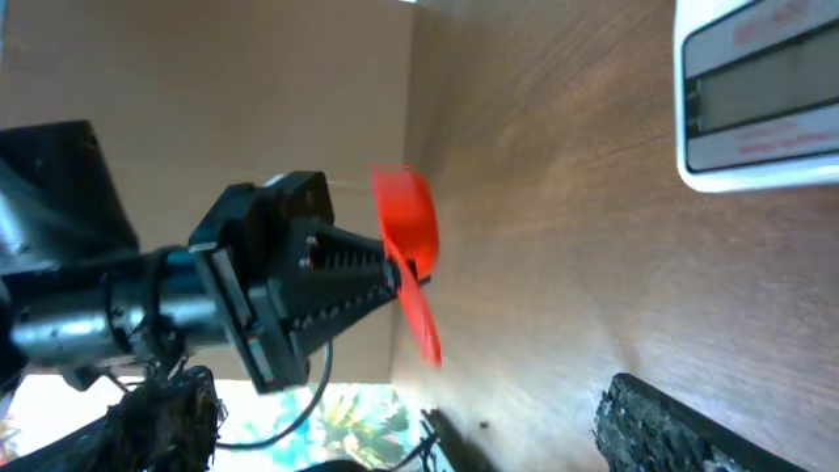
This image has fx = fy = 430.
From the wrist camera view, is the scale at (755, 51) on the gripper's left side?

no

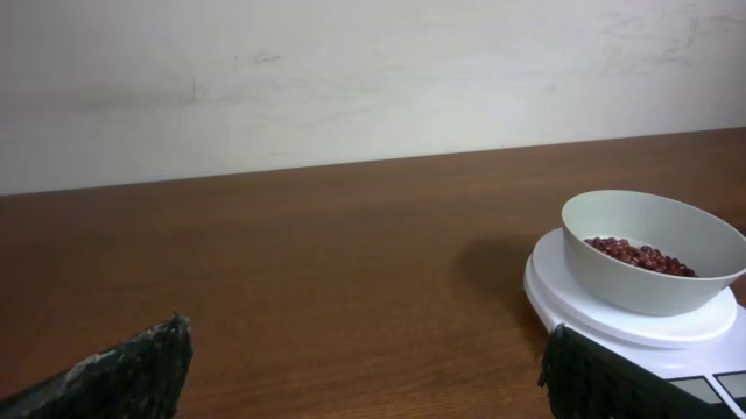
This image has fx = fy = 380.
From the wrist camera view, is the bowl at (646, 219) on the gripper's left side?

no

